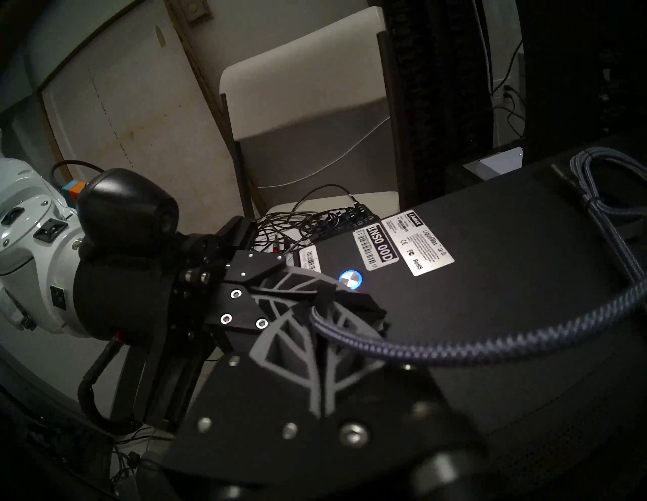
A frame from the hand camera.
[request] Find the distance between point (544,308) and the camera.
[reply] From the lens, point (544,308) is about 11.8 centimetres away.
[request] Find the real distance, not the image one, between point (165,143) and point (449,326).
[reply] Straight-line distance, point (165,143) to point (449,326): 90.4 centimetres.
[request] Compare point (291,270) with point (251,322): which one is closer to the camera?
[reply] Point (291,270) and point (251,322) differ in depth, and the closer of them is point (251,322).
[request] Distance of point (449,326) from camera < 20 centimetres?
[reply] yes
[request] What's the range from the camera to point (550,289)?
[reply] In camera coordinates, point (550,289) has a depth of 12.4 centimetres.
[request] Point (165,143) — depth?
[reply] Looking through the camera, point (165,143) is about 73.0 centimetres away.
